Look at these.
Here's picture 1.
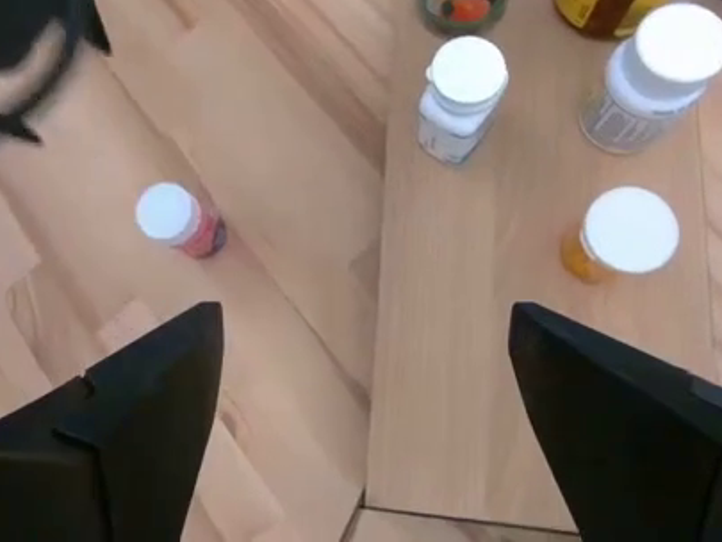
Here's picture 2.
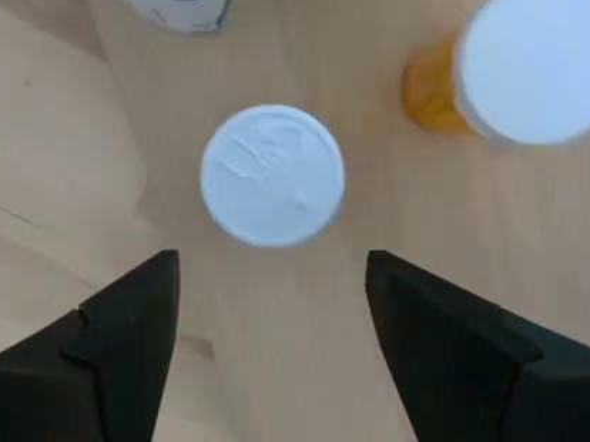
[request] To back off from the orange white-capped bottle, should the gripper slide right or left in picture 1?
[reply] right
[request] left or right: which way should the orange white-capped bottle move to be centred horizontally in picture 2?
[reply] left
